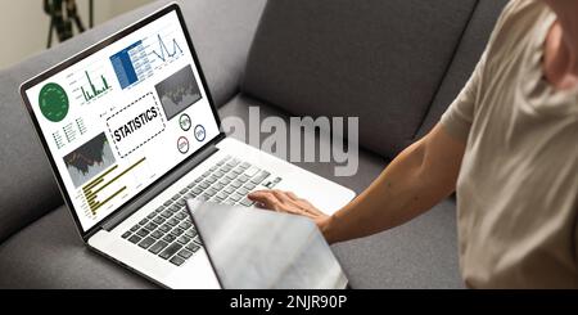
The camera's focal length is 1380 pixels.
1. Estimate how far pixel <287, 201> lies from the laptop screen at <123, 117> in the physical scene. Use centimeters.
27 cm
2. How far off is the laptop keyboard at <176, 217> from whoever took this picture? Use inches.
79 in
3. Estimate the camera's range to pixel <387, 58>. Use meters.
2.21 m
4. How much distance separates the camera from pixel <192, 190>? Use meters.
2.07 m
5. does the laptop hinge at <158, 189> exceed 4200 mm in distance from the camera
No
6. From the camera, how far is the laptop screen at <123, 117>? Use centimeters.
202 cm
